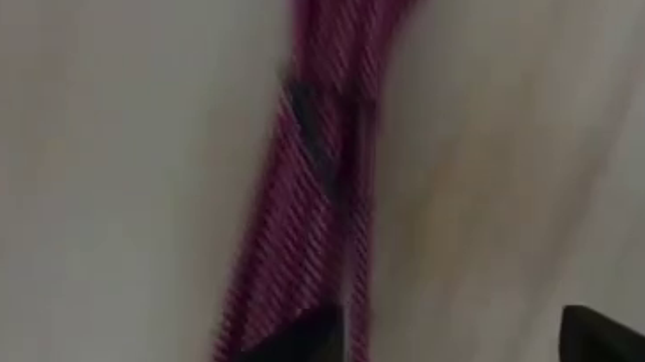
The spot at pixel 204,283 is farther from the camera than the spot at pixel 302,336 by 0.04 m.
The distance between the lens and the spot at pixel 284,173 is 0.12 m.
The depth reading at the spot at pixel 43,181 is 0.13 m.
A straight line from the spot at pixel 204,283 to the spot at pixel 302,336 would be 0.04 m long.
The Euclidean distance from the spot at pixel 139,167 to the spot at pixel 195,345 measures 0.04 m.
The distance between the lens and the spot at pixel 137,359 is 0.13 m.
